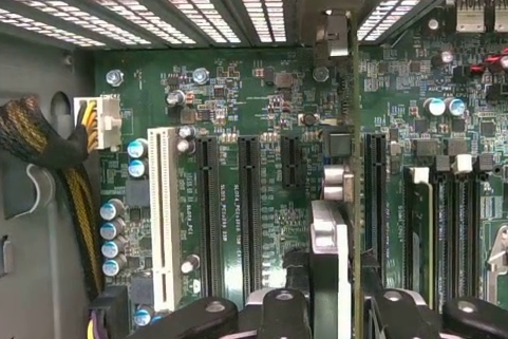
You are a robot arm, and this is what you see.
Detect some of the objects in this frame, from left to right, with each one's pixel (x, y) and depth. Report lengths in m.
cylindrical capacitor: [109, 230], 0.199 m
cylindrical capacitor: [111, 267], 0.199 m
cylindrical capacitor: [113, 208], 0.199 m
cylindrical capacitor: [113, 248], 0.199 m
cylindrical capacitor: [137, 148], 0.197 m
cylindrical capacitor: [137, 168], 0.198 m
white PCI slot: [163, 153], 0.192 m
black expansion slot: [206, 150], 0.200 m
black expansion slot: [249, 179], 0.205 m
black expansion slot: [375, 145], 0.203 m
cylindrical capacitor: [433, 106], 0.200 m

